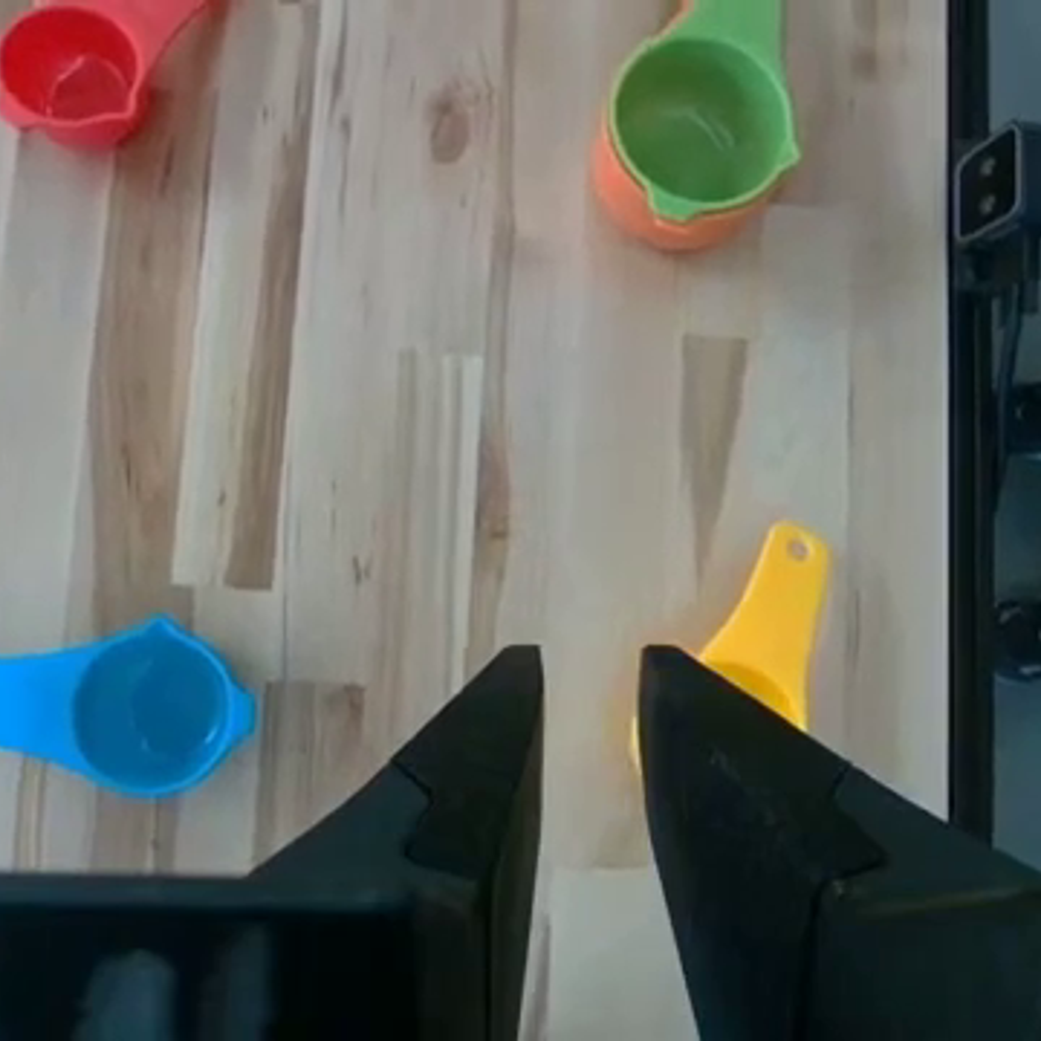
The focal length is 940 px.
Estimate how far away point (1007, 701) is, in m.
1.286
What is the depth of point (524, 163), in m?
0.447
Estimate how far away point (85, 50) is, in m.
0.419
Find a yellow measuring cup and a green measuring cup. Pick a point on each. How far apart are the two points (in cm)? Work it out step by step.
Yellow measuring cup: at (756, 652), depth: about 39.2 cm
Green measuring cup: at (698, 120), depth: about 44.1 cm
Difference in the image plane: about 24.5 cm
Depth difference = 44.1 - 39.2 = 4.9 cm
Total distance = sqrt(difference in the image plane^2 + depth difference^2) = sqrt(24.5^2 + 4.9^2) = 25.0 cm
